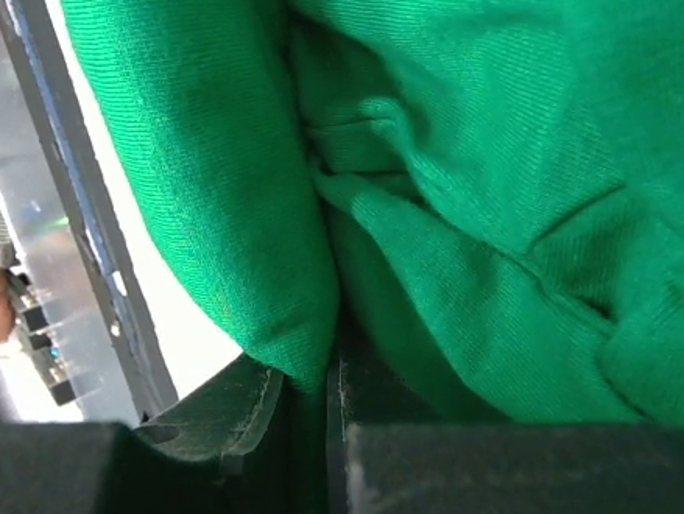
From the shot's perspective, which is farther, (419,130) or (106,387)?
(106,387)

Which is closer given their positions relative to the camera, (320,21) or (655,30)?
(655,30)

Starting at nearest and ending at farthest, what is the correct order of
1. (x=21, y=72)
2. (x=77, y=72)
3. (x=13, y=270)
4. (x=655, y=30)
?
(x=655, y=30) < (x=77, y=72) < (x=21, y=72) < (x=13, y=270)

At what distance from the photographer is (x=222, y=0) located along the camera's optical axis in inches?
3.93

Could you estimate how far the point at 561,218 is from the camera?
83 mm

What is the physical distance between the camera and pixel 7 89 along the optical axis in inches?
17.91

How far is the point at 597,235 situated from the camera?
0.081 m

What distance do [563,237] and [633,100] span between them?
0.073ft

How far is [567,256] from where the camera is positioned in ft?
0.279

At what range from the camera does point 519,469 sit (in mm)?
33

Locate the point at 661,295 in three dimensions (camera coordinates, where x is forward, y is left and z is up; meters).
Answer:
(0.075, -0.039, -0.005)

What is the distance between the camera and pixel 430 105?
0.100 metres

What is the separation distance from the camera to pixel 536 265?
0.089m

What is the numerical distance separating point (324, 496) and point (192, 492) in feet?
0.258

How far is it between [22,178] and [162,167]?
0.522 meters

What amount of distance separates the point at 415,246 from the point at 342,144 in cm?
2.6

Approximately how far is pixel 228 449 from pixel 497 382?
0.170 feet

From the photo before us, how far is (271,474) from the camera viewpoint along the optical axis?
0.086 m

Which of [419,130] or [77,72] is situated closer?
[419,130]

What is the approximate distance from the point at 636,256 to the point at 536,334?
0.070 ft

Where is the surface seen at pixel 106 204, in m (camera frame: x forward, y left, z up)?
(0.339, 0.131, 0.029)

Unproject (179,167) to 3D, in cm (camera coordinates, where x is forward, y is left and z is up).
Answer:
(9.9, 2.6, 1.5)

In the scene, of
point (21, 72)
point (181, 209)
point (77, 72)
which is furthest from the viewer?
point (21, 72)
